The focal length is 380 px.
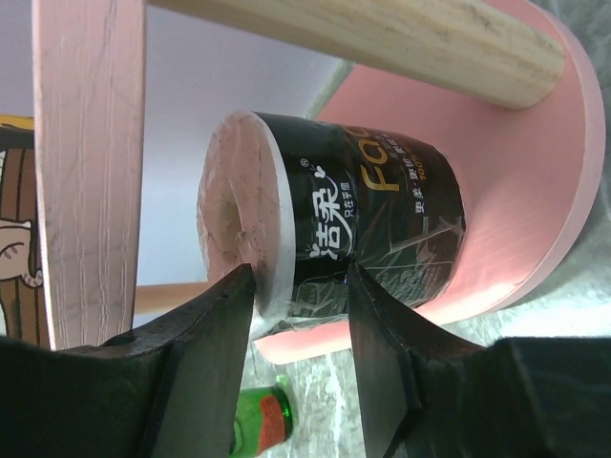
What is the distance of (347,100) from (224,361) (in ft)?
0.69

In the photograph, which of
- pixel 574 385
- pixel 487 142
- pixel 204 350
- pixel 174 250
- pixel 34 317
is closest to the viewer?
pixel 574 385

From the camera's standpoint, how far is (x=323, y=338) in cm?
29.5

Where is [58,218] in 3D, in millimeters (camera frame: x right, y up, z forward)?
(-48, 2, 70)

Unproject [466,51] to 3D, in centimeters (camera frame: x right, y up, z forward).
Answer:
(4.9, 5.7, 12.0)

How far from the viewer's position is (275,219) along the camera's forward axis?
131 mm

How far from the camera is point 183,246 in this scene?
1.987 feet

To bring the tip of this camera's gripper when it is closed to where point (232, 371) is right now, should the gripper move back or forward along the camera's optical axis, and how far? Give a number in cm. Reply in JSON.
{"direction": "back", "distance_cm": 3.8}

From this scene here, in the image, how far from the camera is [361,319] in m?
0.10

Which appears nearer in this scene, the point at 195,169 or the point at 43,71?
the point at 43,71

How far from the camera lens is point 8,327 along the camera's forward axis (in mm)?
128

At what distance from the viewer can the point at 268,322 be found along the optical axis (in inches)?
5.74

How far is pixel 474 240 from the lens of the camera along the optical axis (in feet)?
0.58

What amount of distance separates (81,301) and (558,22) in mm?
194

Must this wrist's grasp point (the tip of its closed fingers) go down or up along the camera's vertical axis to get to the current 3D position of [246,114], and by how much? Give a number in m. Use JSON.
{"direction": "up", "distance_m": 0.063}

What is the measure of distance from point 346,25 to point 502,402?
9.4cm

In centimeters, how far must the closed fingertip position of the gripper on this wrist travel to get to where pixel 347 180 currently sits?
4.1

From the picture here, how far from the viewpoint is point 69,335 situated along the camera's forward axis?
8.5 cm

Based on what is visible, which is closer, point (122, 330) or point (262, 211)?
point (122, 330)

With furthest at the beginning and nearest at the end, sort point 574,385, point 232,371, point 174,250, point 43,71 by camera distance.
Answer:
point 174,250 → point 232,371 → point 43,71 → point 574,385

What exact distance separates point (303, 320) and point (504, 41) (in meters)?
0.12

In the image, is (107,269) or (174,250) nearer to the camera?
(107,269)

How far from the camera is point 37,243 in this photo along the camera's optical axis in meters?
0.13

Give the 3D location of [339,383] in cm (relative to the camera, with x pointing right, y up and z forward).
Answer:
(2.3, -13.6, 32.5)

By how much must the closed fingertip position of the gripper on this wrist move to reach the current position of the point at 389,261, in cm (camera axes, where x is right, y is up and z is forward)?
(3.8, 0.4, 0.9)

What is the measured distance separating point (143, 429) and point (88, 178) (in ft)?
0.15

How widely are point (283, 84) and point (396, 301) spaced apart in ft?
1.02
